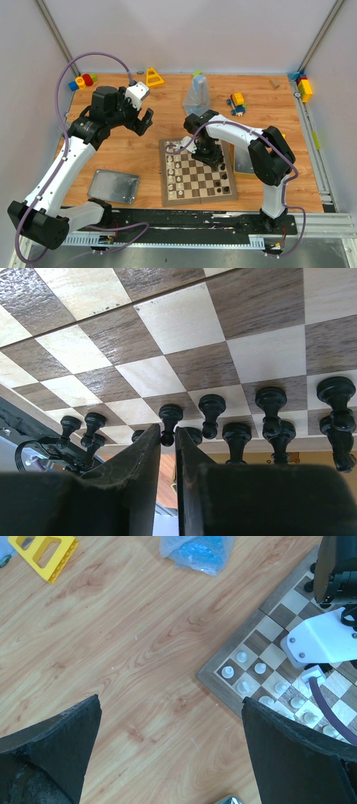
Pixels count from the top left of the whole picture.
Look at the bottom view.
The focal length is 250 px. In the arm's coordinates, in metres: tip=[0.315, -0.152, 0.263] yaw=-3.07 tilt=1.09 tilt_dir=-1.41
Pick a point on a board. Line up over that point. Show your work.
Board: pixel (213, 683)
Where the gripper would land: (195, 713)
Error right in the image ~ 0.028 m
Error up in the image ~ 0.044 m
Image right, in the arm's axes = (cos(yaw), sin(yaw)) = (cos(-3.07), sin(-3.07)) = (-0.997, -0.072)
Image up, in the arm's axes = (-sin(yaw), cos(yaw)) = (0.072, -0.997)
Move = error right * image right + error up * image up = 0.028 * (-0.997, -0.072) + 0.044 * (0.072, -0.997) = (-0.025, -0.046) m
New position = tip + move = (0.315, -0.152) + (-0.025, -0.046) = (0.290, -0.198) m
Length of the move = sqrt((-0.025)**2 + (-0.046)**2) = 0.052 m
Lined up before the move (within 0.02 m)? 0.052 >= 0.02, so no
